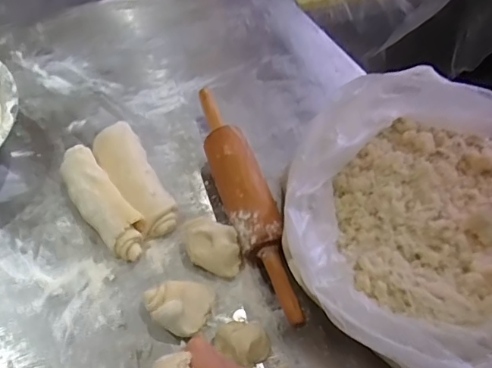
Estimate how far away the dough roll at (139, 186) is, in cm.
56.3
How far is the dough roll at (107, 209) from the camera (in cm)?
54.2
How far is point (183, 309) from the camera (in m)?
0.458
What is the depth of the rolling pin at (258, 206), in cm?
53.8
